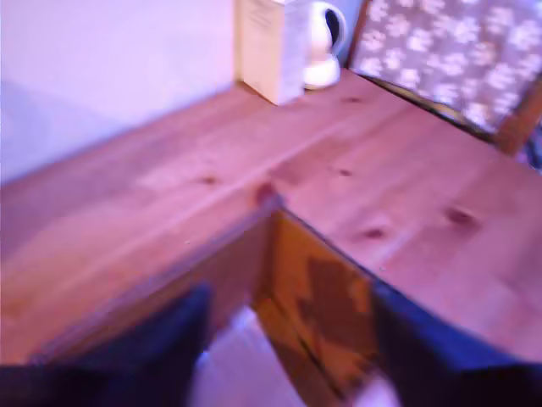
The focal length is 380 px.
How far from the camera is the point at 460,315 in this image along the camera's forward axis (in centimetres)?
37.1

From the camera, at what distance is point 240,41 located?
57.4 centimetres

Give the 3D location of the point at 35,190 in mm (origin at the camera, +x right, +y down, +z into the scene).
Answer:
(-283, -20, 457)

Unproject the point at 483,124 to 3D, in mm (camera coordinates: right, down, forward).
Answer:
(311, -123, 570)

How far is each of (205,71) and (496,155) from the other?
0.431 meters

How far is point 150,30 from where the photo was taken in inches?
18.59

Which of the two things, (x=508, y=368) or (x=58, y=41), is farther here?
(x=58, y=41)

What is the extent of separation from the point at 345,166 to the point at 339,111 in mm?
125

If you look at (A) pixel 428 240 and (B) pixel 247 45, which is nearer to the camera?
(A) pixel 428 240

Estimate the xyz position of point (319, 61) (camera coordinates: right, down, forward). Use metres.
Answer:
(0.071, -0.224, 0.591)

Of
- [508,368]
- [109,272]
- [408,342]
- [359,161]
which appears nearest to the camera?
[508,368]

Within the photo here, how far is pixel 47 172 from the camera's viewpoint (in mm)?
478

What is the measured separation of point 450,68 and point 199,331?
0.590 meters

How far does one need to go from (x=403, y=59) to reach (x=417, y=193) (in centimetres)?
25.8

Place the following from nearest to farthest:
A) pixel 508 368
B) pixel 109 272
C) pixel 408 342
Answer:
pixel 508 368
pixel 408 342
pixel 109 272

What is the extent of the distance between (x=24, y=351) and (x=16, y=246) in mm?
123

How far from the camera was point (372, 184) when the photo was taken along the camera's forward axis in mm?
484

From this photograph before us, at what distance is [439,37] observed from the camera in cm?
56.4

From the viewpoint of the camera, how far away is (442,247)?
423mm

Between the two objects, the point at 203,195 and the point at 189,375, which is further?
the point at 203,195

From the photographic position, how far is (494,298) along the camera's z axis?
383 millimetres

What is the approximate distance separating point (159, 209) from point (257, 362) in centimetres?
21.1

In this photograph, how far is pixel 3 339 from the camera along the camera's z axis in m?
0.339
